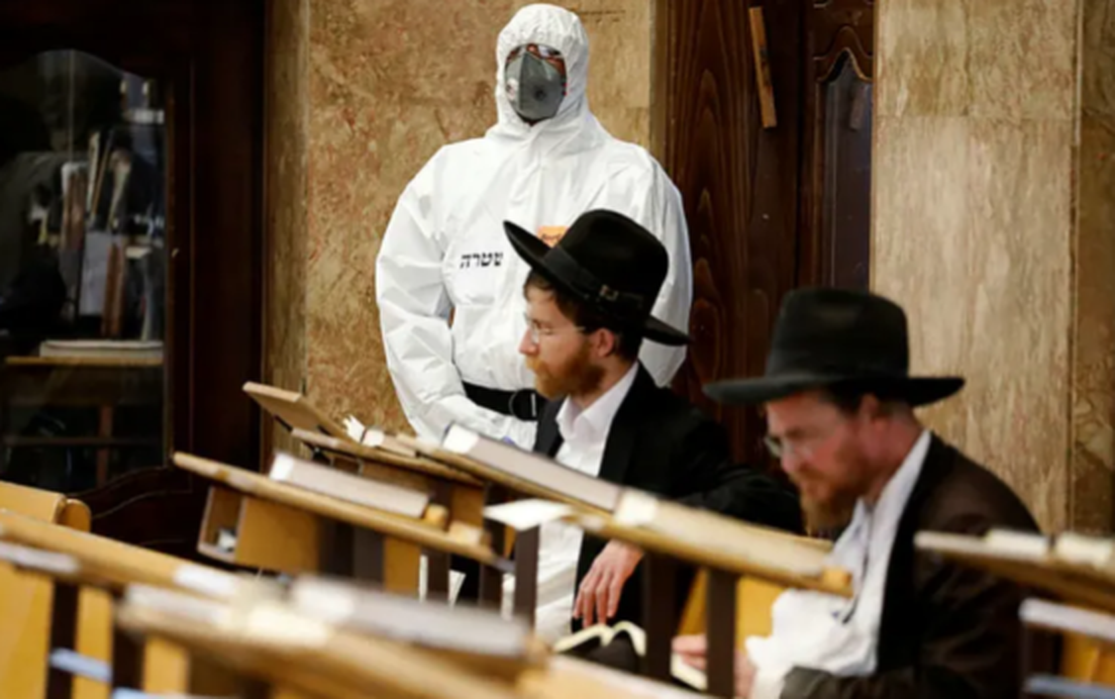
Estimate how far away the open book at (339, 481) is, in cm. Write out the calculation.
Endpoints: (272, 464), (425, 509)
Actual size ≈ 24.2 cm
Size in the image = √((425 − 272)² + (509 − 464)²) = 159 px
Focal length ≈ 3960 px
Depth = focal length × actual size / size in the image = 3960 × 24.2 / 159 = 602.7 cm
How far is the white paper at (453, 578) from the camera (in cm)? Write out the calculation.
Endpoints: (424, 553), (424, 599)
Actual size ≈ 10.1 cm
Size in the image = 599 − 553 = 46 px
Depth = focal length × actual size / size in the image = 3960 × 10.1 / 46 = 869.5 cm
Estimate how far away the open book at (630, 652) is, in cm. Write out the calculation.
Endpoints: (556, 642), (705, 681)
Actual size ≈ 26.0 cm
Size in the image = √((705 − 556)² + (681 − 642)²) = 154 px
Depth = focal length × actual size / size in the image = 3960 × 26.0 / 154 = 668.6 cm
